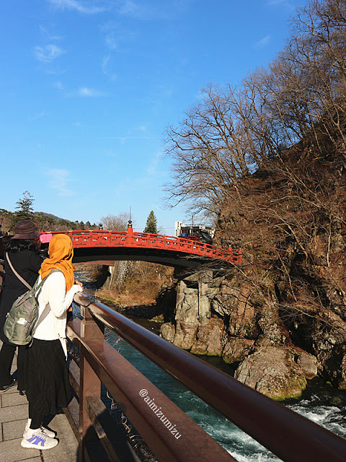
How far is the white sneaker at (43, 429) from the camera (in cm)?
282.6
